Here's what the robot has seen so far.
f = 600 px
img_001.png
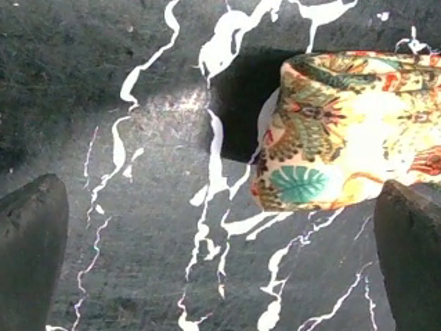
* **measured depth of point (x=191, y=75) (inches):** 6.7
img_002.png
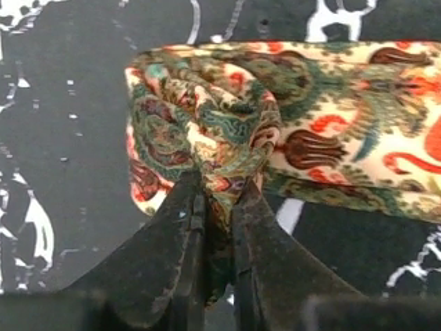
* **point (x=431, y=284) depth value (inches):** 7.1
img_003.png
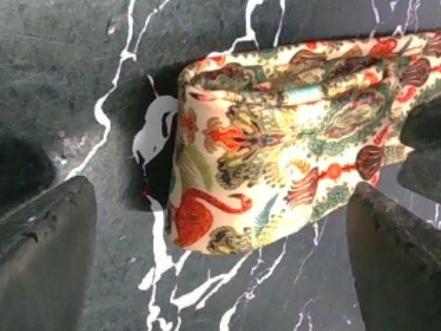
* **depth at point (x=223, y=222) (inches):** 6.4
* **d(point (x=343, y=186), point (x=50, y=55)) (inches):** 3.8
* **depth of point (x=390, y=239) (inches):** 4.3
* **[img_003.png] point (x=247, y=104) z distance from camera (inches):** 6.0
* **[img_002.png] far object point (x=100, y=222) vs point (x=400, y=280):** point (x=100, y=222)
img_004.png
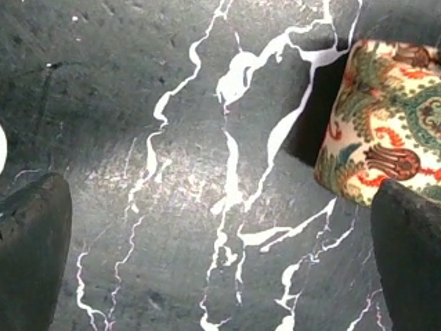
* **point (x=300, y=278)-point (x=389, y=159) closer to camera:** point (x=389, y=159)
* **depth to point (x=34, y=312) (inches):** 4.9
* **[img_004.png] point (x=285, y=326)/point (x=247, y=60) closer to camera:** point (x=247, y=60)
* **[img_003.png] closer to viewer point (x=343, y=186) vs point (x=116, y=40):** point (x=116, y=40)
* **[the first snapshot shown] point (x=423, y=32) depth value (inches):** 7.9
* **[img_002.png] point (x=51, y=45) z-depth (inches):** 8.4
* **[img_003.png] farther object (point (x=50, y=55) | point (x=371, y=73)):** point (x=371, y=73)
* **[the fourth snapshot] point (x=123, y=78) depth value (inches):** 8.1
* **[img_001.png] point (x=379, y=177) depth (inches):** 6.8
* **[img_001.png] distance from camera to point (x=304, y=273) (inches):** 9.0
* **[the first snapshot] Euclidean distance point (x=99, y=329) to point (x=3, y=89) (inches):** 3.4
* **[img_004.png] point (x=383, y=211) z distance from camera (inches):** 5.5
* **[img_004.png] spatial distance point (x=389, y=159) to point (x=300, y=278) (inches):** 2.9
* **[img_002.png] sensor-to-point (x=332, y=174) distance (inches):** 6.7
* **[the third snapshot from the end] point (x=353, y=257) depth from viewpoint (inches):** 7.4
